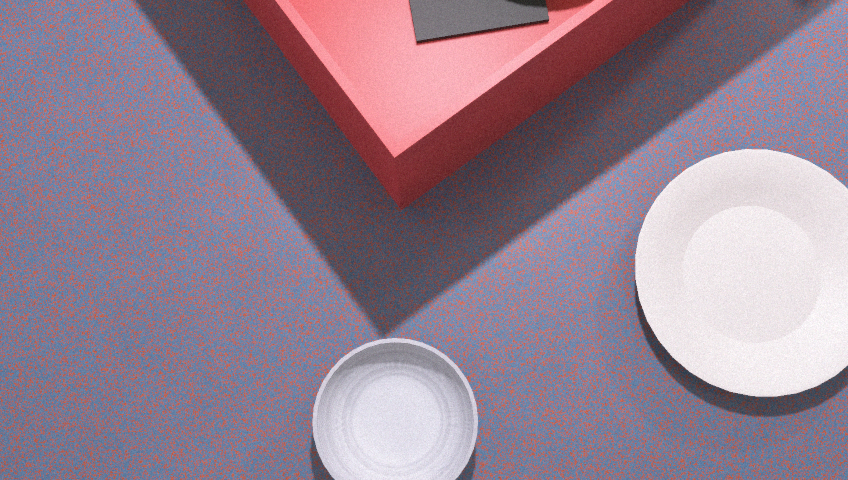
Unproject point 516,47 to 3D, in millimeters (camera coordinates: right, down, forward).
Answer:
(72, -149, 794)

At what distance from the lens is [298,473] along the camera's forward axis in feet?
2.45

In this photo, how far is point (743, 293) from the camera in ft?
2.50

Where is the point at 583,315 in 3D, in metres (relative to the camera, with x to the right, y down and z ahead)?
(0.119, 0.056, 0.764)

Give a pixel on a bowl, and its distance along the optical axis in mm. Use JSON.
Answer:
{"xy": [395, 414], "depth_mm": 749}

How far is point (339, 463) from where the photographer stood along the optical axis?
0.73 metres

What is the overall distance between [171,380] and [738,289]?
1.401 feet

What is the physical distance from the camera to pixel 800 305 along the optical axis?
761 millimetres

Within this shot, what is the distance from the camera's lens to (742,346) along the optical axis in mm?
755

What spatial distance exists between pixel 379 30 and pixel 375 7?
0.063 ft

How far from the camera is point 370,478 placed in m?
0.73

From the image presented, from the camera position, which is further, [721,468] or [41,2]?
[41,2]

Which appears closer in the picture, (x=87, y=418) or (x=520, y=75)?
(x=520, y=75)

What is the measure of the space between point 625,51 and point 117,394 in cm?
46.6

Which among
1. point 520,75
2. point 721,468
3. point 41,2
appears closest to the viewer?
point 520,75

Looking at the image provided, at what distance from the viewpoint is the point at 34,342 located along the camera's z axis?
76.2 cm

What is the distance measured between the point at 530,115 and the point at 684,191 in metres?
0.13

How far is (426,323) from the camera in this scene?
0.76 metres
